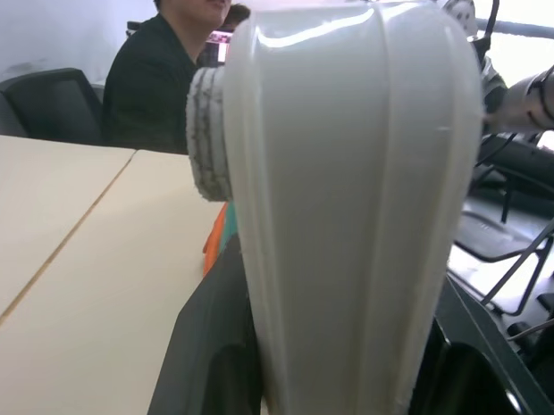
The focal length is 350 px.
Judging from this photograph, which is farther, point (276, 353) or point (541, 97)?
point (541, 97)

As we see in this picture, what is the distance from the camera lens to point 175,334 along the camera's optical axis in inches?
2.41

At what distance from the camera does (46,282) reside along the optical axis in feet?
1.163

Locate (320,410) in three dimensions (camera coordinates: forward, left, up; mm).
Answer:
(63, -8, -37)

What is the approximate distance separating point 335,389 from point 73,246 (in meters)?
0.423

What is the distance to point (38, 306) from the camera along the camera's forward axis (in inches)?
13.01

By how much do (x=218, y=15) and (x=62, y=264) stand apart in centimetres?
72.3

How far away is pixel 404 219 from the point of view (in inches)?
2.37

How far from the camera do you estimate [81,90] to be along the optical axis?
989 millimetres

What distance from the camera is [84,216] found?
0.455 m

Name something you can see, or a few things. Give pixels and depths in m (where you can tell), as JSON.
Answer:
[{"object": "person", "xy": [157, 77], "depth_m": 0.820}, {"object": "box", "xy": [347, 218]}]

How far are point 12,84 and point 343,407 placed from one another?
3.462ft

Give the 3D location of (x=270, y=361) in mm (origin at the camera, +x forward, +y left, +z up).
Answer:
(61, 1, -27)

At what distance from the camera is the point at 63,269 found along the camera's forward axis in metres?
0.373

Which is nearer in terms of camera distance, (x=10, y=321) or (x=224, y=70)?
(x=224, y=70)

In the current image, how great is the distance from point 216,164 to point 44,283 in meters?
0.380

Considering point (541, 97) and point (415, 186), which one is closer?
point (415, 186)

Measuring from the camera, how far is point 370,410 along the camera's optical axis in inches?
2.46
